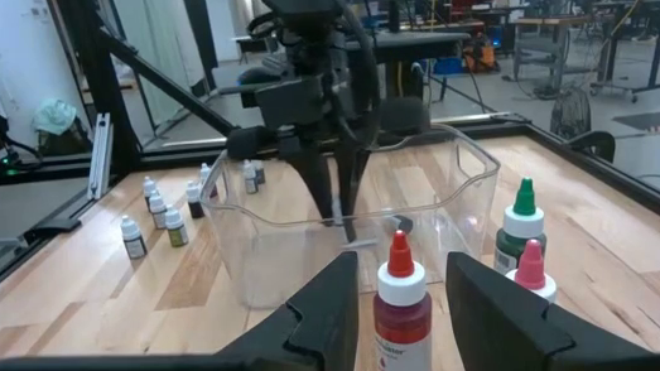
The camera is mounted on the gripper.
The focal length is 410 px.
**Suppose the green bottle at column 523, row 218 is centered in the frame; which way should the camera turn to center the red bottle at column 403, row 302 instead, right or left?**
left

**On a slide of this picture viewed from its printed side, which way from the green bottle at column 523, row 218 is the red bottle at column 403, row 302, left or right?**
left

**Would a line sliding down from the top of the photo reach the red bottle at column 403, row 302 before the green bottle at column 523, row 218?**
no

